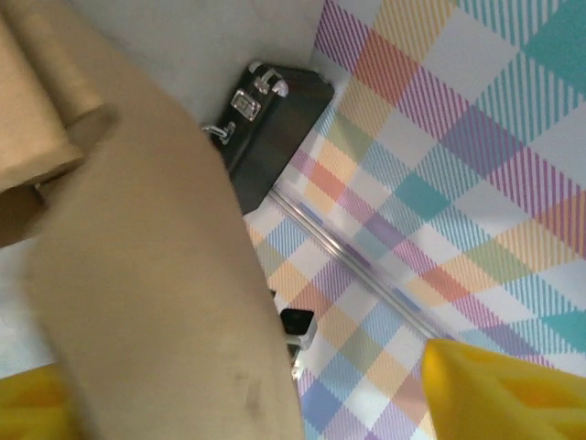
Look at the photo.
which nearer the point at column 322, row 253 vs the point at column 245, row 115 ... The point at column 245, row 115
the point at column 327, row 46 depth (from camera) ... 57.4 cm
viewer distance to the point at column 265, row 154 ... 56.1 cm
